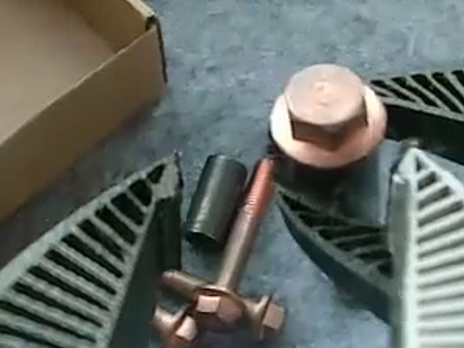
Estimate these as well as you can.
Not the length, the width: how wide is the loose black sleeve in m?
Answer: 0.017
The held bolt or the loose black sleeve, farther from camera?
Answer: loose black sleeve
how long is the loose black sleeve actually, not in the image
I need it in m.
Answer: 0.037
